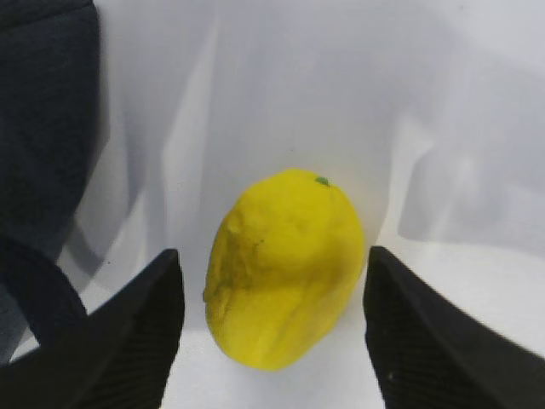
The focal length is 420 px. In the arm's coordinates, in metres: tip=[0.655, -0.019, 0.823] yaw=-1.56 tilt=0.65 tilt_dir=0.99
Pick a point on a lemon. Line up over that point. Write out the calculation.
Lemon: at (285, 264)
Where the gripper would land: (276, 274)
Offset right in the picture: about 0.002 m
Offset up in the picture: about 0.003 m
Picture right, in the arm's axes = (cos(yaw), sin(yaw)) = (cos(-1.56), sin(-1.56)) = (0.011, -1.000)
Picture up, in the arm's axes = (-sin(yaw), cos(yaw)) = (1.000, 0.011)
Move = offset right * picture right + offset up * picture up = 0.002 * (0.011, -1.000) + 0.003 * (1.000, 0.011) = (0.003, -0.002) m
Goal = tip + move = (0.655, -0.019) + (0.003, -0.002) = (0.658, -0.021) m
Length of the move = sqrt(0.003^2 + (-0.002)^2) = 0.004 m
Lined up before moving (within 0.02 m)? 0.004 < 0.02, so yes
